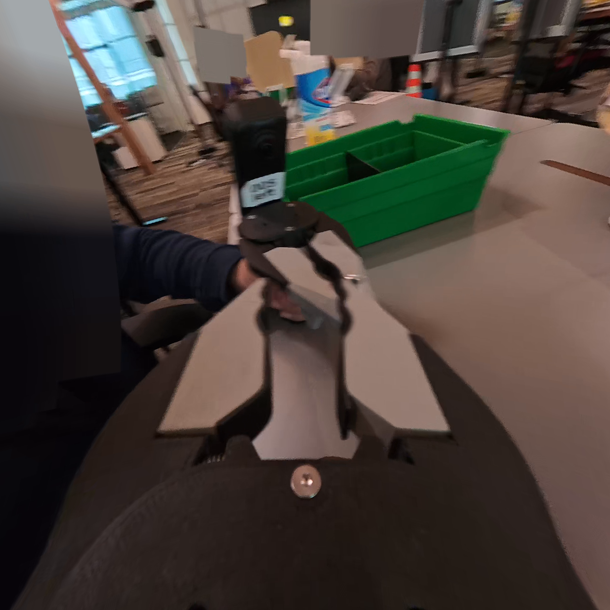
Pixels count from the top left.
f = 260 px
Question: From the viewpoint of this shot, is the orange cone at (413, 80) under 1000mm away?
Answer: no

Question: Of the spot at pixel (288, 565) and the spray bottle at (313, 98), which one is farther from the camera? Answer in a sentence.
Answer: The spray bottle at (313, 98) sits farther back.

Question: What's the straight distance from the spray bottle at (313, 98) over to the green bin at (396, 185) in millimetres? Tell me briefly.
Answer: Straight line: 487mm.

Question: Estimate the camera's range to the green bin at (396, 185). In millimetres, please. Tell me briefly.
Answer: Depth: 325mm.

